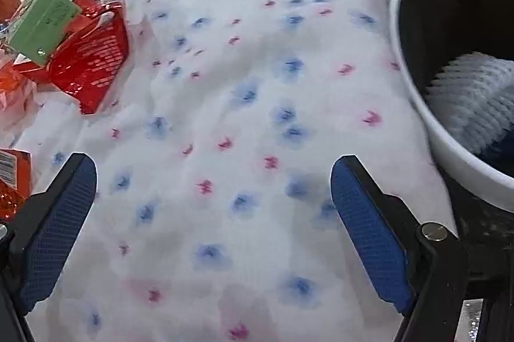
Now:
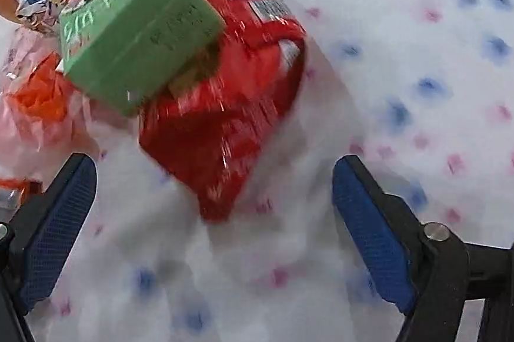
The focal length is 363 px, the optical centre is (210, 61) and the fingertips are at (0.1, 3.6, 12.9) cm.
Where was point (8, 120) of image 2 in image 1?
out of view
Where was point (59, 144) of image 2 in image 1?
[15, 104]
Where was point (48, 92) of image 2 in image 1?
[8, 78]
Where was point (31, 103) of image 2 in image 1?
out of view
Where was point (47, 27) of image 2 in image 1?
[7, 46]
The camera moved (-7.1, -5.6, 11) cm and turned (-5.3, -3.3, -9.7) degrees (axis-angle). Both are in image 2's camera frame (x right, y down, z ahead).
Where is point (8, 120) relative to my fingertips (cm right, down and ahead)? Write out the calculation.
Match in image 1: out of view, so can't triangulate
Estimated depth ≈ 16.0 cm
Right of the camera ≈ -10.1 cm
Down from the camera ≈ 2.9 cm
From the fingertips = (right, down, depth) - fingertips = (-10.1, 2.9, 16.0) - (0.1, 3.6, 12.9) = (-10.2, -0.7, 3.1) cm
Between the fingers? no
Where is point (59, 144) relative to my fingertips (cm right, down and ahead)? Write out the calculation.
Match in image 1: (15, 104)
Lens distortion: large, but it has little effect on this depth
Without the rotation = (15, 104) rotated by (5.3, 3.3, 9.7) degrees = (40, 39)
Parallax in y = 39 - 144 = -105 px
Pixels from centre = 39 - 61 = -22 px
Depth = (focal length · move down - pixels from centre · move ahead) / parallax = (363 · (-5.6) - (-22) · 11) / (-105) = (-2032.8 - (-242)) / (-105) = -1790.8 / (-105) = 17.1 cm
Right of the camera ≈ -7.7 cm
Down from the camera ≈ 4.2 cm
From the fingertips = (right, down, depth) - fingertips = (-7.7, 4.2, 17.1) - (0.1, 3.6, 12.9) = (-7.8, 0.6, 4.2) cm
Between the fingers? no
